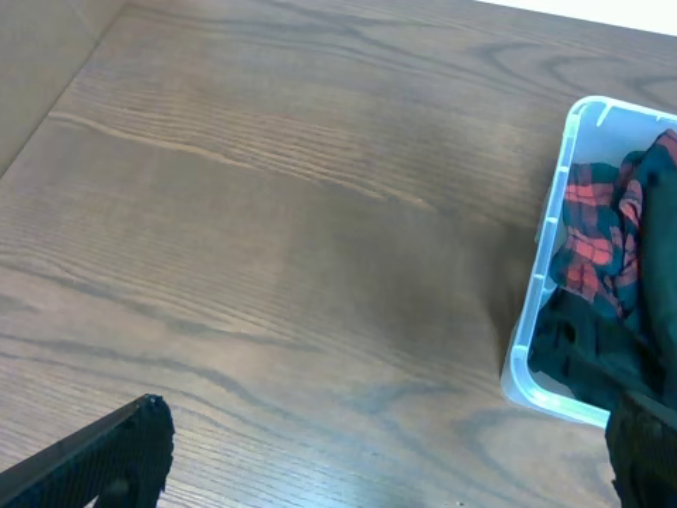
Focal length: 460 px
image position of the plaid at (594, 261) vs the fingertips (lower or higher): higher
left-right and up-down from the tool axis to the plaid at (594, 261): 163 mm right, then 86 mm down
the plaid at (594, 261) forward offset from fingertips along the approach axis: 239 mm
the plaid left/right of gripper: right
